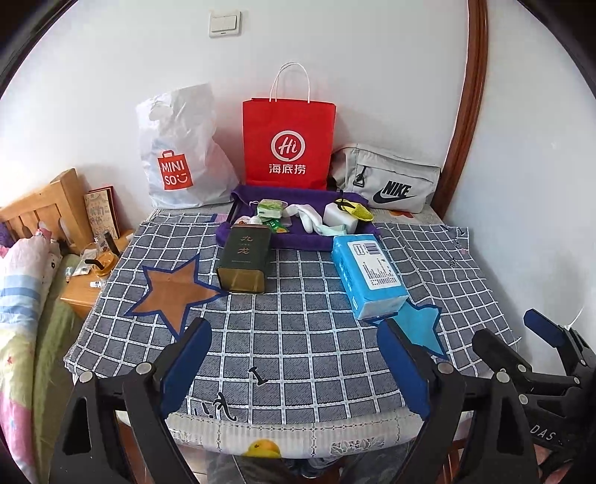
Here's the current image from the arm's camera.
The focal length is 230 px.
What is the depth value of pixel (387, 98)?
The camera is 53.4 cm from pixel (387, 98).

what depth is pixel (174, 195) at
Close to 51.7 cm.

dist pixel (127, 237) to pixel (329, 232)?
Around 74.3 cm, point to point.

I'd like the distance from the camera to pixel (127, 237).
Around 69.6 cm.

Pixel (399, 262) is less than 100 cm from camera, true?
yep

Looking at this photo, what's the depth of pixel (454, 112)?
About 53.8 cm from the camera.

